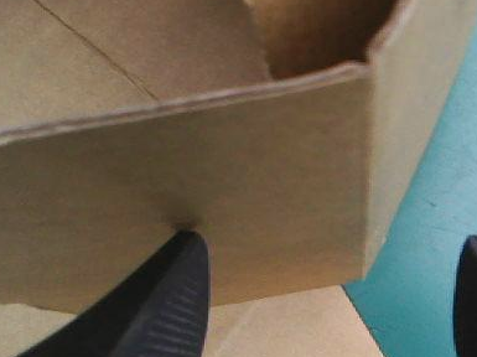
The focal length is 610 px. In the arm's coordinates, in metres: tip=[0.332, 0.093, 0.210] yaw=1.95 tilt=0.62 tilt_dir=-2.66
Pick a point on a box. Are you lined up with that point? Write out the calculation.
Box: pixel (208, 40)
Going straight down, the gripper lands at: (345, 275)
Gap right in the picture ≈ -0.066 m
Gap up in the picture ≈ 0.104 m
Picture right, in the arm's axes = (cos(yaw), sin(yaw)) = (cos(1.95), sin(1.95)) = (-0.370, 0.929)
Picture up, in the arm's axes = (-sin(yaw), cos(yaw)) = (-0.929, -0.370)
Move = gap right × picture right + gap up × picture up = -0.066 × (-0.370, 0.929) + 0.104 × (-0.929, -0.370) = (-0.072, -0.100) m
New position = tip + move = (0.332, 0.093) + (-0.072, -0.100) = (0.260, -0.007) m
Distance to move = √((-0.072)² + (-0.100)²) = 0.123 m
Lined up (within 0.02 m)? 0.123 ≥ 0.02, so no
